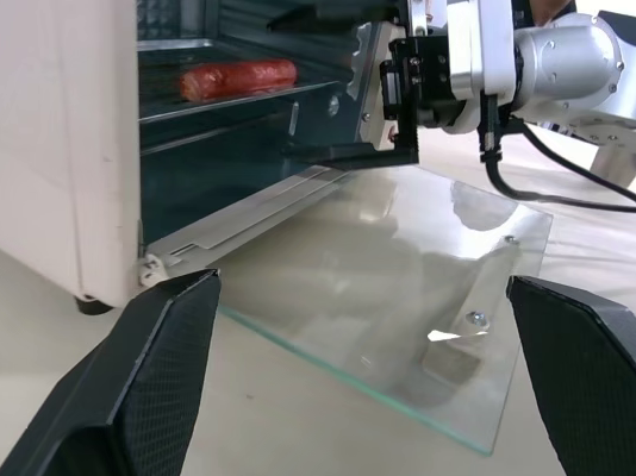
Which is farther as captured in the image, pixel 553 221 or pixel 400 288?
pixel 553 221

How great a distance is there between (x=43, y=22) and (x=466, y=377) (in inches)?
9.19

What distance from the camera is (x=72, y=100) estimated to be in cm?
15.3

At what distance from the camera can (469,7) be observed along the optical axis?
0.249m

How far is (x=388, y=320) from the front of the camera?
0.274m

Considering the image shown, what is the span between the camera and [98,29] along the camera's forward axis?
0.138m

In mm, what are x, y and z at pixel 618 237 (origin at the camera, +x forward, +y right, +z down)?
(416, 274, -1)

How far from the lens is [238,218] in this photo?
241 millimetres

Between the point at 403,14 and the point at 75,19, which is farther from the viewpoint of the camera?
the point at 403,14

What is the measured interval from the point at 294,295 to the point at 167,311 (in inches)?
8.16

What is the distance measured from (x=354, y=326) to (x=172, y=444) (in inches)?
7.86

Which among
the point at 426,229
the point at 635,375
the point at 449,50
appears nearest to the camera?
the point at 635,375

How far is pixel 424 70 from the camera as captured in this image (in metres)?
0.277

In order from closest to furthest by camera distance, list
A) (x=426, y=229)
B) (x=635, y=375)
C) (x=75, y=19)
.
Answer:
(x=635, y=375) → (x=75, y=19) → (x=426, y=229)

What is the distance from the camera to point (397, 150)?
310mm

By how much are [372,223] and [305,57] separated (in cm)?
14.6

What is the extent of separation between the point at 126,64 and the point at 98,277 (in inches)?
3.32

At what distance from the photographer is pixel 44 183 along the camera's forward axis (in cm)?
17.7

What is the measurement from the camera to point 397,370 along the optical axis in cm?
24.0

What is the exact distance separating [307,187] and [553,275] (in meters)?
0.198

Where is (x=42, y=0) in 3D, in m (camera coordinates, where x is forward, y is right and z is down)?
(0.144, -0.082, -0.071)

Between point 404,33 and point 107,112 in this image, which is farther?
point 404,33

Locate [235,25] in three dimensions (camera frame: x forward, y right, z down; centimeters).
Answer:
(42.1, -7.2, -18.7)
